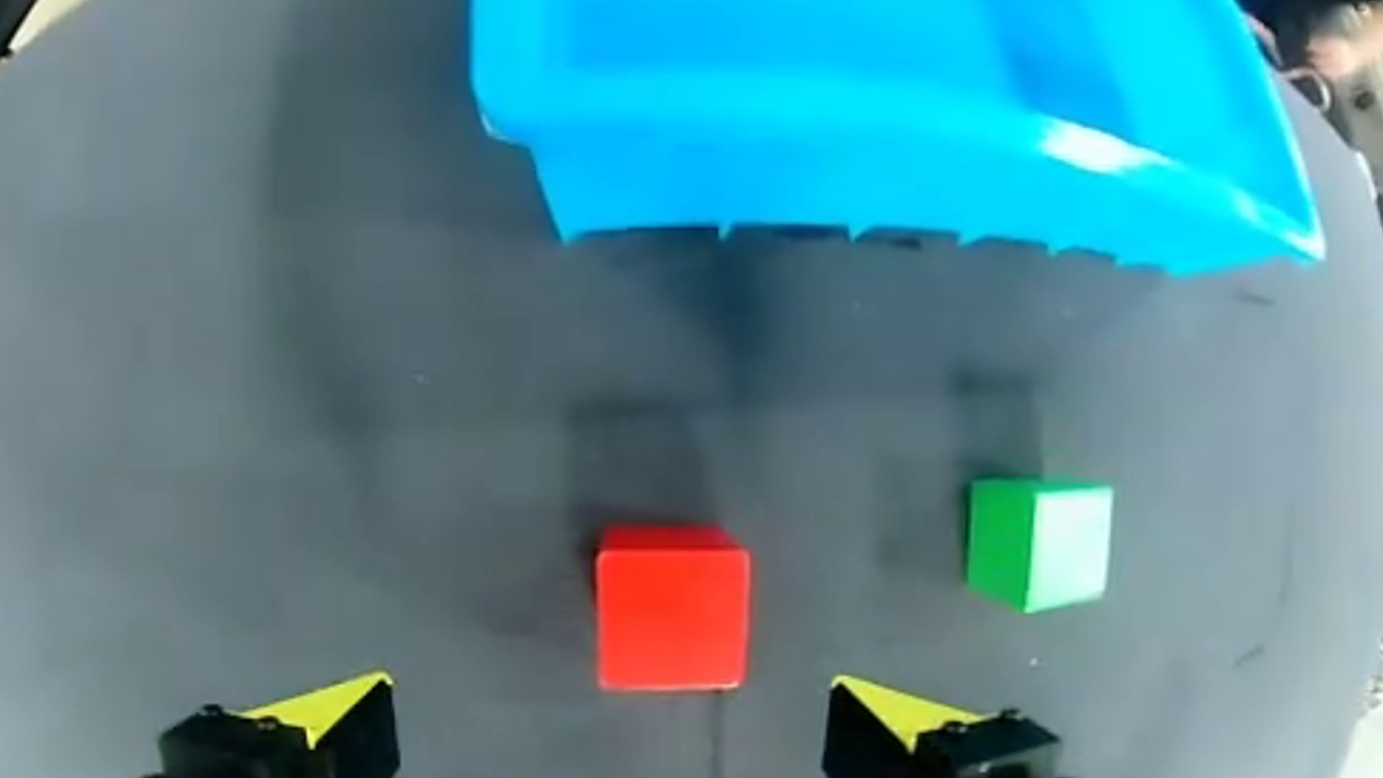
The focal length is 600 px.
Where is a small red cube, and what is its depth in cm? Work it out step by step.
Pixel: (674, 589)
Edge pixels: (597, 610), (748, 610)
Apparent span = 748 - 597 = 151 px
Physical span ≈ 3.0 cm
Distance from the camera = focal length × physical span / apparent span = 600 × 3.0 / 151 = 11.9 cm
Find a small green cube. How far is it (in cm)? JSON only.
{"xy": [1040, 538], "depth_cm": 11.1}
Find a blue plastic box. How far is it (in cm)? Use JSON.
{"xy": [856, 1], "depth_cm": 12.5}
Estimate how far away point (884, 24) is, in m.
0.13
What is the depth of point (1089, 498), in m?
0.11
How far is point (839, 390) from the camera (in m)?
0.14
